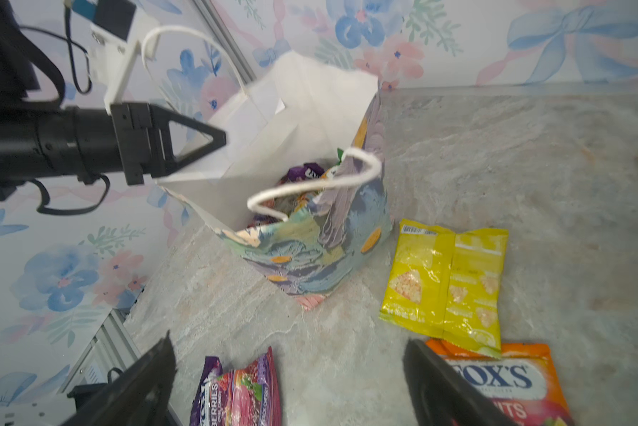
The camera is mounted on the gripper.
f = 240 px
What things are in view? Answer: A patterned bag, snack packets, robot grippers
What is the projected distance from the fingertips to the yellow packet at pixel (445, 283) along the approach direction (centimetres)? Just the number. Answer: 17.4
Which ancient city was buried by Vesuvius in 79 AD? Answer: Pompeii
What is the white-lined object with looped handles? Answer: Bag
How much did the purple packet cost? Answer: Can't tell from the photo
Looking at the image, is the yellow packet at pixel (445, 283) situated on the gripper's left or right? Answer: right
